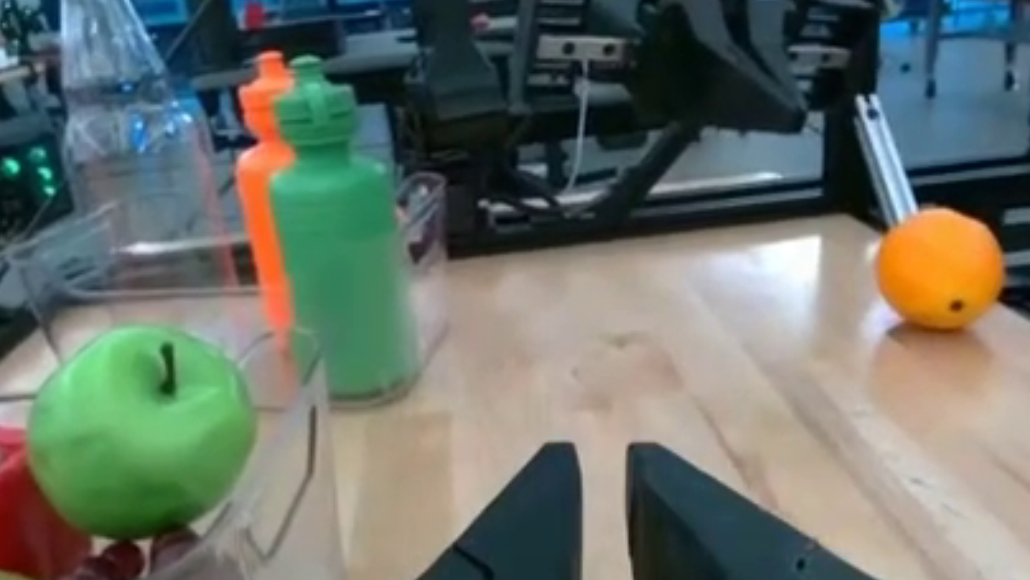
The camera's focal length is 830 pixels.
Raising the minimum range of a depth filter until one of the green apple or the green bottle seen at 336,232 is dropped, which goes first? the green apple
If the arms must not cross, with one working from the image's left and the other from its right, which object goes to the left arm, the green bottle seen at 336,232 or the green apple? the green apple
To retreat from the green apple, should a gripper at the image's centre head right or left in the picture? right
Poking the orange seen at 939,268 so it moves away from the image's vertical centre line: left or right side? left
Suppose the gripper picks items starting from the bottom of the frame and working up. Which of the green bottle seen at 336,232 or the green apple does it pick second? the green bottle
